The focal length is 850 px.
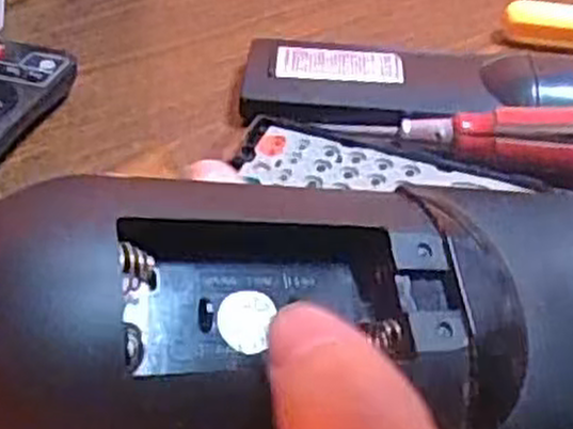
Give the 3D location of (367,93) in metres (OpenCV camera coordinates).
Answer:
(0.034, -0.050, 0.352)

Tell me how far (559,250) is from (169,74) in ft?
0.819

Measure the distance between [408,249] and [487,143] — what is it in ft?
0.630

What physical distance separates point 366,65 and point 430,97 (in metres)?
0.034

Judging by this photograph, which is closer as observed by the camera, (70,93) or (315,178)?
(315,178)

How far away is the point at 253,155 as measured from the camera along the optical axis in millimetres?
327

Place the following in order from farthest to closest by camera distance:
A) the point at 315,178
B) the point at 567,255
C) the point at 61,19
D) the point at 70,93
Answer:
the point at 61,19
the point at 70,93
the point at 315,178
the point at 567,255

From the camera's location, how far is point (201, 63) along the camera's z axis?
1.276 ft

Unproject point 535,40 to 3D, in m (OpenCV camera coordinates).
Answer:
(0.121, -0.085, 0.403)

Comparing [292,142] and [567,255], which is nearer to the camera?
[567,255]

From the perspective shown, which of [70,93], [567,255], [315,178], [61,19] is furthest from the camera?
[61,19]

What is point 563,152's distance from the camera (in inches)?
12.62

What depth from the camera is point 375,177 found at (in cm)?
32.2

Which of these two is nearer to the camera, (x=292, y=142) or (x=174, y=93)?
(x=292, y=142)

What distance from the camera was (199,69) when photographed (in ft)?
1.265

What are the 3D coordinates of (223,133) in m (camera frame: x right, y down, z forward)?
(-0.026, -0.033, 0.351)

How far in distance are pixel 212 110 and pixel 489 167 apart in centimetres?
11.9

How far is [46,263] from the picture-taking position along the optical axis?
0.408 ft

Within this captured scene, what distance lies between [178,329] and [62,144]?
0.222 meters

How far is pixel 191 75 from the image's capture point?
0.382 meters

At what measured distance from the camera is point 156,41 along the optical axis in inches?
15.72

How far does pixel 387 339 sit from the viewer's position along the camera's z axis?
13.8cm

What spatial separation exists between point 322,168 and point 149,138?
71 millimetres
